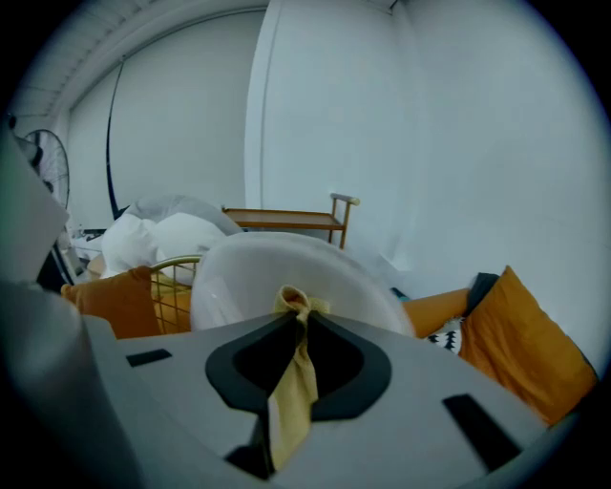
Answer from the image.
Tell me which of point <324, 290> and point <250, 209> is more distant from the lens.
Point <250, 209>.

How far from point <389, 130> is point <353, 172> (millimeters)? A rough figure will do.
383 millimetres.

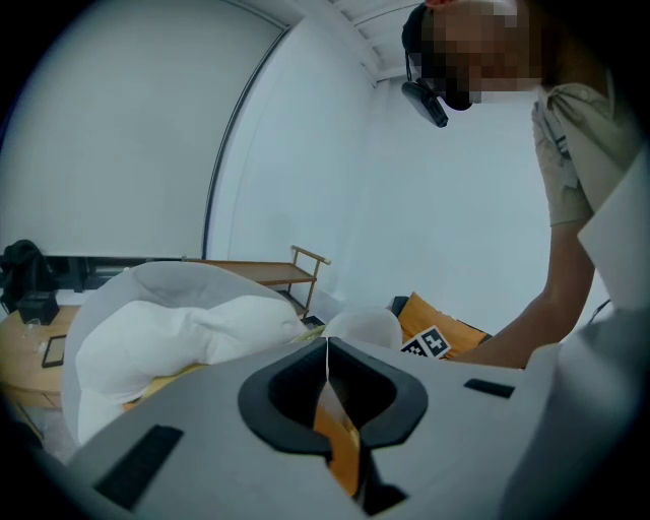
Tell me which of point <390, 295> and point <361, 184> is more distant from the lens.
Point <361, 184>.

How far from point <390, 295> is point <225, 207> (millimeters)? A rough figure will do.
1275 millimetres.

